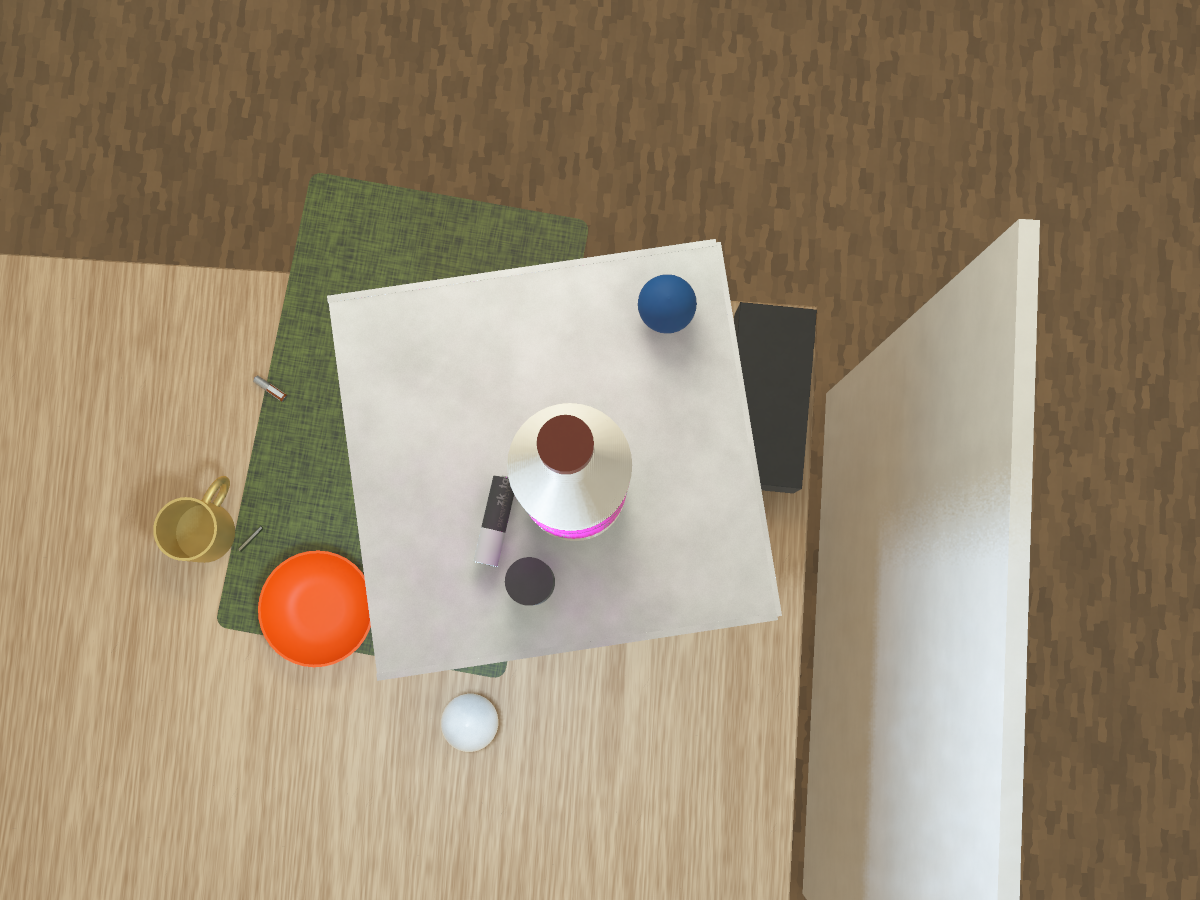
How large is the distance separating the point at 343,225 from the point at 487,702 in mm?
610

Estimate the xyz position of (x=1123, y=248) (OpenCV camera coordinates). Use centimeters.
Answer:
(93.2, -35.9, 239.8)

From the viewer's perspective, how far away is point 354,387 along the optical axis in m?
1.01

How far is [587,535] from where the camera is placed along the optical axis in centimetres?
93.9

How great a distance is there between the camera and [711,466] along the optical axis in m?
1.00

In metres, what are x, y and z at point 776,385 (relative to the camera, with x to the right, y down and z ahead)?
(0.207, -0.075, 1.576)

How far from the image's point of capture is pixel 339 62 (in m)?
2.43

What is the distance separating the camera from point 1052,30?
2.44 metres

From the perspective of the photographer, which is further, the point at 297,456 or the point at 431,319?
the point at 297,456

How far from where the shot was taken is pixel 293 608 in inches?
63.43

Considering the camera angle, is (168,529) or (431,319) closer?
(431,319)

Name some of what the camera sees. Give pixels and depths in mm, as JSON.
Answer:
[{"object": "battery", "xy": [270, 388], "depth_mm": 1634}, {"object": "bowl", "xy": [314, 609], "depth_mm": 1611}]

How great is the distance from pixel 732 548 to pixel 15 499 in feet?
3.36

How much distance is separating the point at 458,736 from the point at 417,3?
146.6cm

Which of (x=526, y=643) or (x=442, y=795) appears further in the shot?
(x=442, y=795)

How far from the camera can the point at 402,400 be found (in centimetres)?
100.9

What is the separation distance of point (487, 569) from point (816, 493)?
1429mm

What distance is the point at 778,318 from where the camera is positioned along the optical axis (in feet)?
5.20
